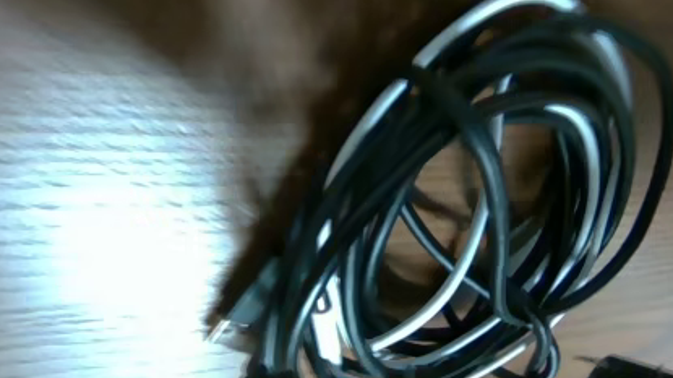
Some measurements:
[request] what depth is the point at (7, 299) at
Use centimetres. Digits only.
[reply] 12.9
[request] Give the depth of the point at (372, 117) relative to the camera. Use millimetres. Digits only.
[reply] 127
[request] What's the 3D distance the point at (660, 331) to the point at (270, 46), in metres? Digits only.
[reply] 0.276
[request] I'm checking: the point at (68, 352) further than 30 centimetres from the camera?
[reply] No
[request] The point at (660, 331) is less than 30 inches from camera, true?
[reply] Yes
